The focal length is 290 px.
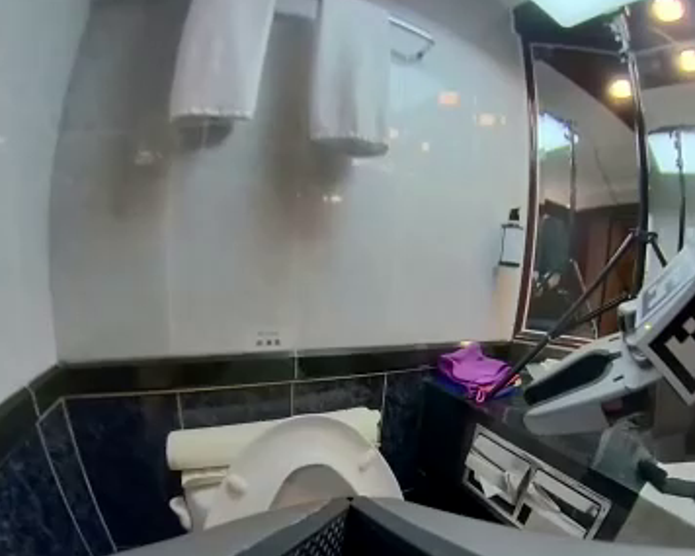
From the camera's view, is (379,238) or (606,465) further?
(379,238)

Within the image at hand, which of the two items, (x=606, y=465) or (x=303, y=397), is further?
(x=303, y=397)

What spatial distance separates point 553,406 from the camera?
20.3 cm

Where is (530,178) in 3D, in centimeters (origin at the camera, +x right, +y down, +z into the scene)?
(57.4, -34.0, 87.1)

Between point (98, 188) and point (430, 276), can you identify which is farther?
point (430, 276)

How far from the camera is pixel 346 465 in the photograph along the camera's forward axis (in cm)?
38.5

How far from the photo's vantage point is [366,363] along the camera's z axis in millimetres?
650

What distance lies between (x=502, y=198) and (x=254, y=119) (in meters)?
0.677

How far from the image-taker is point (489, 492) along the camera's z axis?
456mm

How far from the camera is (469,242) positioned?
76.7cm

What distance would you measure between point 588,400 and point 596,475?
321 mm

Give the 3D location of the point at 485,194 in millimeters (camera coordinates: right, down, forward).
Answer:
(375, -243, 787)

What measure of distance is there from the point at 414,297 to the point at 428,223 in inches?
7.15

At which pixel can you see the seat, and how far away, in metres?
[293, 455], 0.375 metres

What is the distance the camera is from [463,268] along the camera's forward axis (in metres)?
0.762

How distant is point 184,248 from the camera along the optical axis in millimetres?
496

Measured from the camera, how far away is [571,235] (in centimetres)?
100.3

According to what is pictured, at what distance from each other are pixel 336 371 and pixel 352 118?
0.499 metres
